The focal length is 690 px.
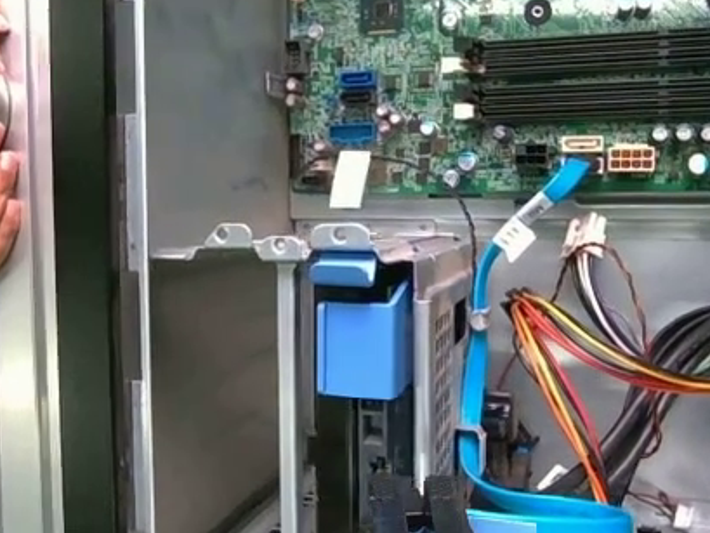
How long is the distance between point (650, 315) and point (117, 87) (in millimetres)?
241

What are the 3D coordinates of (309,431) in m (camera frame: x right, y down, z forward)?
(-0.013, 0.048, 0.204)

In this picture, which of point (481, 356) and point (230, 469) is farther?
point (230, 469)

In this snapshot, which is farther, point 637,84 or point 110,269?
point 637,84

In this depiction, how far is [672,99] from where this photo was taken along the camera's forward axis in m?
0.28

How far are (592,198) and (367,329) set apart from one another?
0.17m

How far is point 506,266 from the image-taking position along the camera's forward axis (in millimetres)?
321

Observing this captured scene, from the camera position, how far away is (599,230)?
0.982ft

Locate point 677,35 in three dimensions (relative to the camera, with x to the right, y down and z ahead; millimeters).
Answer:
(134, -96, 277)

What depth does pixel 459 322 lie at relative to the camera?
255mm

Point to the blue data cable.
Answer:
[474, 374]

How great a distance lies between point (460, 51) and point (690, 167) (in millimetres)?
107

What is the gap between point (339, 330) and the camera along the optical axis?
19.0 centimetres

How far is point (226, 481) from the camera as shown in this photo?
288mm

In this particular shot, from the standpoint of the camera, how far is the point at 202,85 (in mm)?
273

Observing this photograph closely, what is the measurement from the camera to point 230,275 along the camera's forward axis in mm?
296

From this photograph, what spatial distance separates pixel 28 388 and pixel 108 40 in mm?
307

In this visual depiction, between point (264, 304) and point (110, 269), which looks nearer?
point (110, 269)
